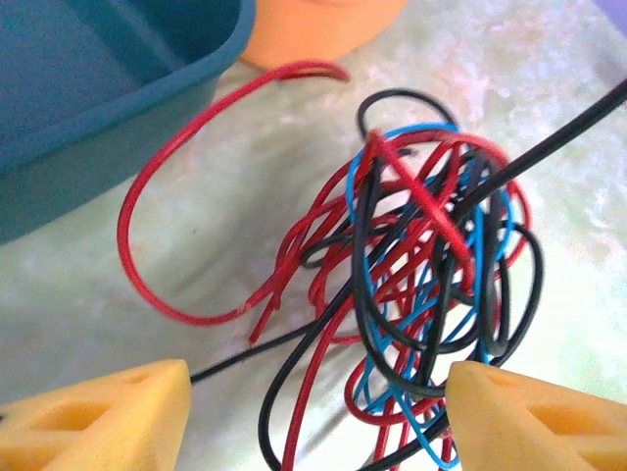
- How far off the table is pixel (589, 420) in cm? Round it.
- 11cm
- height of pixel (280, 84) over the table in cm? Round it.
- 0cm
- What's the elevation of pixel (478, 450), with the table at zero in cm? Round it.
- 9cm
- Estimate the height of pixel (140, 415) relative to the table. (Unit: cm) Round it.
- 8cm
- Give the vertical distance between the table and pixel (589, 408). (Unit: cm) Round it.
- 11cm
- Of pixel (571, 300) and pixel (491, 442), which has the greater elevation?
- pixel (491, 442)
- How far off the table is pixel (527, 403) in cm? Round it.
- 11cm
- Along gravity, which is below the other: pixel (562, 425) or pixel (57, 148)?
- pixel (57, 148)
